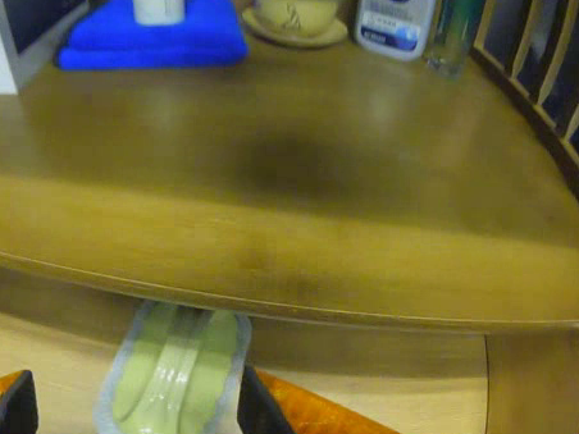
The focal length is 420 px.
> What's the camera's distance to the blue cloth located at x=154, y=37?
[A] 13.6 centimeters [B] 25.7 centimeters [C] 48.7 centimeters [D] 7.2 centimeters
B
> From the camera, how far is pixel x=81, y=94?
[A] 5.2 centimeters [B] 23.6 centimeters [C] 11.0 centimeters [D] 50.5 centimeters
B
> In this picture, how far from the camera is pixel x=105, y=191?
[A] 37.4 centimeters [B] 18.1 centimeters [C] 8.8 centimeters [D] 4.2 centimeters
B
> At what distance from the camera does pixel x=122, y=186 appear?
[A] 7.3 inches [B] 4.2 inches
A
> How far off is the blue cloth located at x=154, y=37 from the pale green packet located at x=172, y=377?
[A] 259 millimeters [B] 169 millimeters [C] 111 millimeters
A
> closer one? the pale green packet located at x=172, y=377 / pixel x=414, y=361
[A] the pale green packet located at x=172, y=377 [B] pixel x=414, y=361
A
